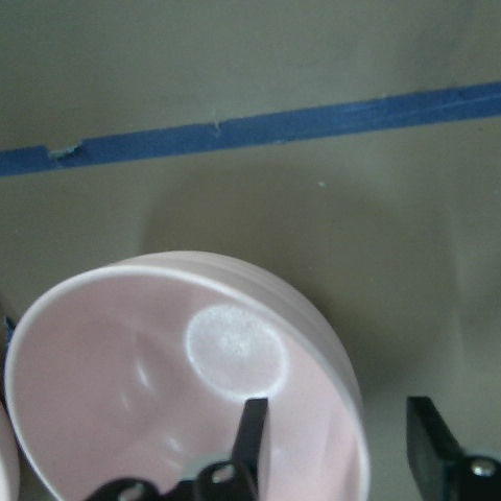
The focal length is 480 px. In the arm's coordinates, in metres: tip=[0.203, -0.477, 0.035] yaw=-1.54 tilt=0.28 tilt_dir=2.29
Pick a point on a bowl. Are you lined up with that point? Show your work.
Bowl: pixel (136, 362)
Spot straight below the gripper: (345, 395)
Offset right in the image: about -0.084 m
Offset up in the image: about 0.006 m
Image right, in the arm's axes = (cos(yaw), sin(yaw)) = (cos(-1.54), sin(-1.54)) = (0.031, -1.000)
Image up, in the arm's axes = (-sin(yaw), cos(yaw)) = (1.000, 0.031)
Move = offset right * image right + offset up * image up = -0.084 * (0.031, -1.000) + 0.006 * (1.000, 0.031) = (0.003, 0.084) m
Target = tip + move = (0.203, -0.477) + (0.003, 0.084) = (0.206, -0.393) m
Distance to move = sqrt(0.003^2 + 0.084^2) = 0.084 m
Lined up (within 0.02 m)? 0.084 >= 0.02, so no
